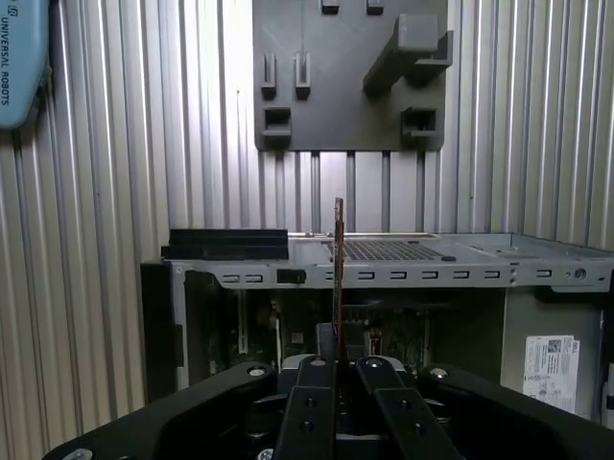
Of the surface at [591, 43] and the surface at [432, 442], the camera is farther from the surface at [591, 43].
Looking through the camera, the surface at [318, 399] is about 10 centimeters away.
The distance between the camera and the surface at [99, 96] comes out to 39 centimeters.
The range from the camera to the surface at [49, 156] is 40 centimeters.
